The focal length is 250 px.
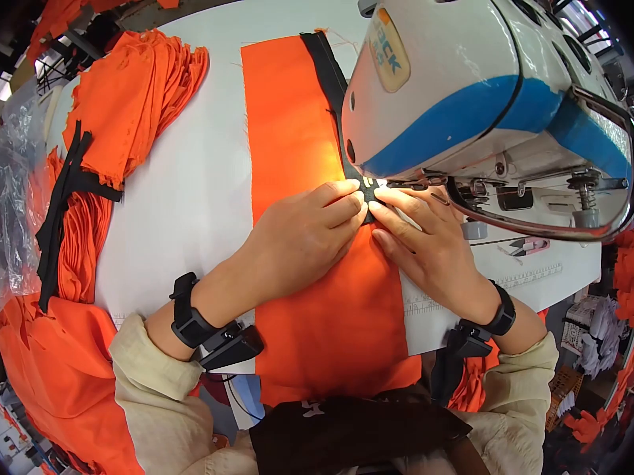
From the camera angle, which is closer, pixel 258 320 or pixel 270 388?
pixel 258 320

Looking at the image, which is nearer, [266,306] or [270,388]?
[266,306]

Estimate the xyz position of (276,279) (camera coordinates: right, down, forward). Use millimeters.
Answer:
(-31, 33, 186)

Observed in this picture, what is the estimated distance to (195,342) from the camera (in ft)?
0.615

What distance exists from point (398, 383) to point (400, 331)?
173 mm

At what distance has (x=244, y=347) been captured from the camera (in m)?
0.206

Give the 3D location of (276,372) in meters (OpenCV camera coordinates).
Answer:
(-0.044, 0.153, 0.242)

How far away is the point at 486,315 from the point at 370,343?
131mm

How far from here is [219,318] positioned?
18.7 cm

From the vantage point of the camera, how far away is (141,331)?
0.176 meters

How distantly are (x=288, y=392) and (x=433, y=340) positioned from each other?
235 mm

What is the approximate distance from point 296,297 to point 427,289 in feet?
0.432

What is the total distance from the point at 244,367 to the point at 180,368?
0.078m

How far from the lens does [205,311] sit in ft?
0.608

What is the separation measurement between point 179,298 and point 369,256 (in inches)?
7.41

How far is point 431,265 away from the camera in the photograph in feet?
0.637

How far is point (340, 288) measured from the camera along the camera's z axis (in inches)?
9.48

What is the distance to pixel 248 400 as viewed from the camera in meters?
0.472

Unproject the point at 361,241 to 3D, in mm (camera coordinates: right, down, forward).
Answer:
(45, 4, 245)

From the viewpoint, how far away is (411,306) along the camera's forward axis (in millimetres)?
253
